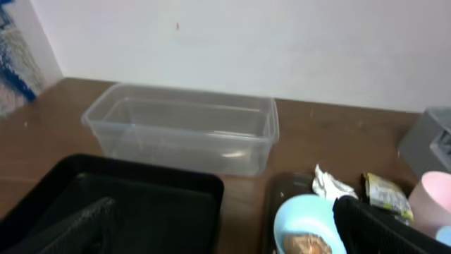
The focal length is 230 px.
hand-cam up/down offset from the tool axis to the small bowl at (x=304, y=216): down 19.2 cm
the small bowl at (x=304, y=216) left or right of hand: right
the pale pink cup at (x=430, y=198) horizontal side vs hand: right
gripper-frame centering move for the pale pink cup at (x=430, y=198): right 25.9 cm, down 13.6 cm
